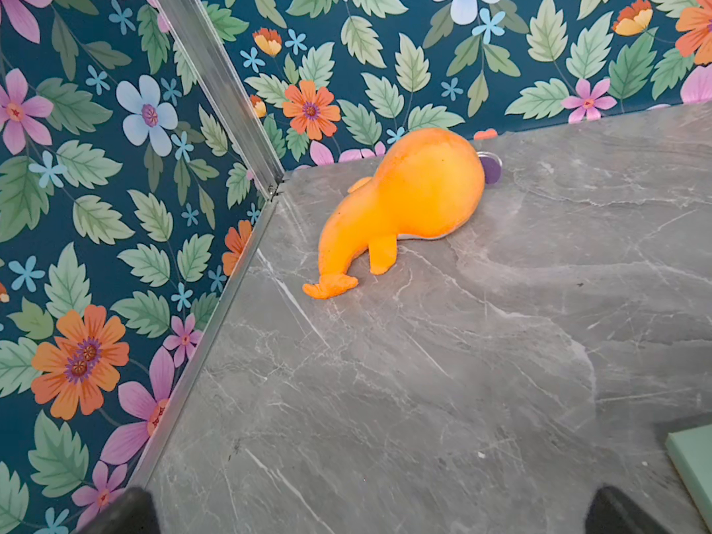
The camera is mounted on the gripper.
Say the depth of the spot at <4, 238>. 40.5 cm
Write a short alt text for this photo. Orange toy on grey marbled surface by floral walls
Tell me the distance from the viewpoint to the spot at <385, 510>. 33.1 cm
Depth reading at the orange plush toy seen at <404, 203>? 45.8 cm
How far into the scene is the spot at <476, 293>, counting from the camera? 42.8 cm
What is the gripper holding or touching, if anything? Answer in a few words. Nothing that can be seen
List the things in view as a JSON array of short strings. ["orange toy", "grey marbled surface", "floral-patterned walls", "metal corner trim", "pale green block", "dark gripper tips"]
